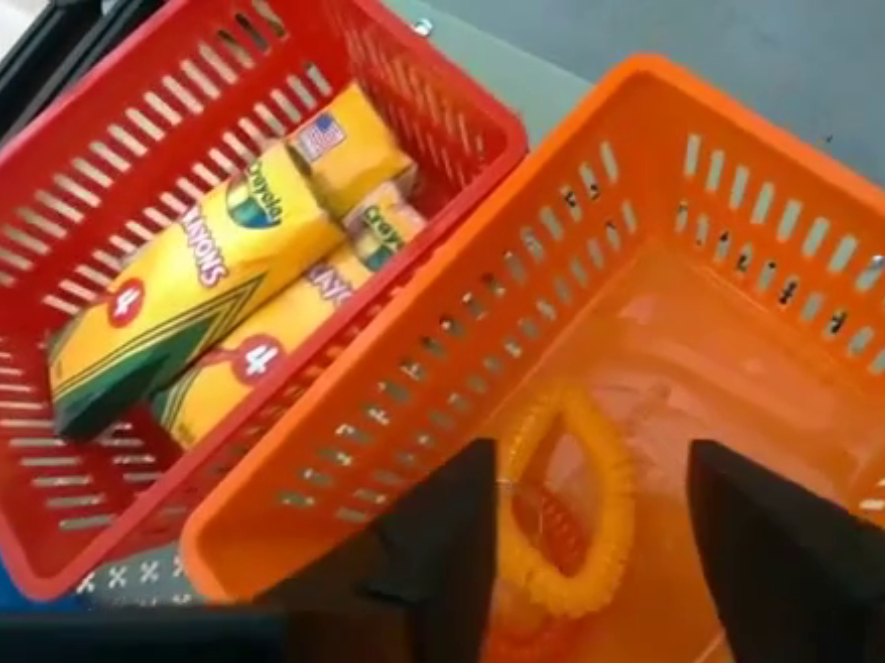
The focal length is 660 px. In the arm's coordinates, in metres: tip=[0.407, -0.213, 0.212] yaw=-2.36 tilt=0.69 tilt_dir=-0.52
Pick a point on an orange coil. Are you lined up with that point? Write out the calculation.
Orange coil: at (563, 500)
Spot straight below the gripper: (634, 498)
Error right in the picture: about -0.021 m
Error up in the picture: about 0.001 m
Picture right, in the arm's axes = (cos(yaw), sin(yaw)) = (cos(-2.36), sin(-2.36)) = (-0.710, -0.704)
Picture up, in the arm's axes = (-sin(yaw), cos(yaw)) = (0.704, -0.710)
Move = error right * picture right + error up * picture up = -0.021 * (-0.710, -0.704) + 0.001 * (0.704, -0.710) = (0.016, 0.014) m
New position = tip + move = (0.407, -0.213) + (0.016, 0.014) = (0.423, -0.199) m
Distance to move = sqrt(0.016^2 + 0.014^2) = 0.021 m
Lined up (within 0.02 m)? 0.021 >= 0.02, so no
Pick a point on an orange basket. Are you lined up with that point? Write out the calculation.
Orange basket: at (706, 402)
Spot straight below the gripper: (634, 498)
Error right in the picture: about 0.020 m
Error up in the picture: about 0.027 m
Picture right, in the arm's axes = (cos(yaw), sin(yaw)) = (cos(-2.36), sin(-2.36)) = (-0.710, -0.704)
Picture up, in the arm's axes = (-sin(yaw), cos(yaw)) = (0.704, -0.710)
Move = error right * picture right + error up * picture up = 0.020 * (-0.710, -0.704) + 0.027 * (0.704, -0.710) = (0.005, -0.033) m
New position = tip + move = (0.407, -0.213) + (0.005, -0.033) = (0.412, -0.246) m
Distance to move = sqrt(0.005^2 + (-0.033)^2) = 0.033 m
Lined up (within 0.02 m)? 0.033 >= 0.02, so no
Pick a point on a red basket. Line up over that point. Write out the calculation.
Red basket: at (115, 152)
Spot straight below the gripper: (634, 498)
Error right in the picture: about -0.147 m
Error up in the picture: about 0.101 m
Picture right, in the arm's axes = (cos(yaw), sin(yaw)) = (cos(-2.36), sin(-2.36)) = (-0.710, -0.704)
Picture up, in the arm's axes = (-sin(yaw), cos(yaw)) = (0.704, -0.710)
Move = error right * picture right + error up * picture up = -0.147 * (-0.710, -0.704) + 0.101 * (0.704, -0.710) = (0.175, 0.032) m
New position = tip + move = (0.407, -0.213) + (0.175, 0.032) = (0.582, -0.181) m
Distance to move = sqrt(0.175^2 + 0.032^2) = 0.178 m
Lined up to begin with (within 0.02 m)? 0.178 >= 0.02, so no
